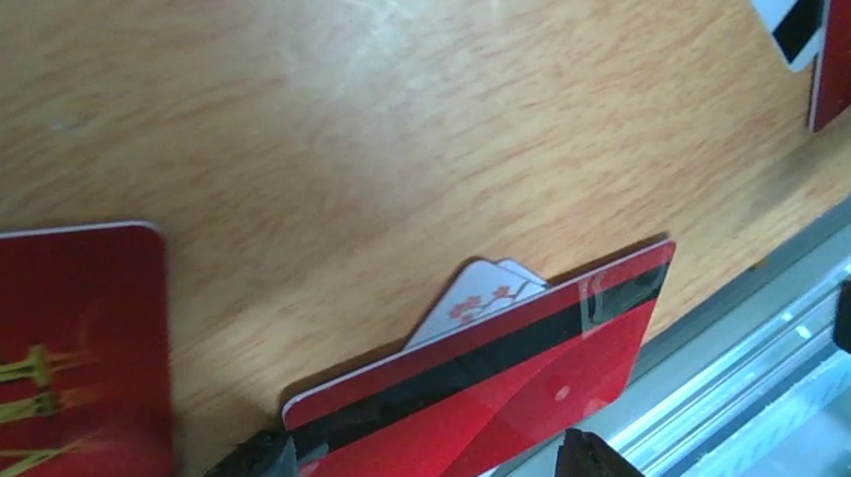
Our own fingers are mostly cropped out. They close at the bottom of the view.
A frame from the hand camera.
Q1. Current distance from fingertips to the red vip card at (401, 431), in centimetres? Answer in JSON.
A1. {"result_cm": 1.4}

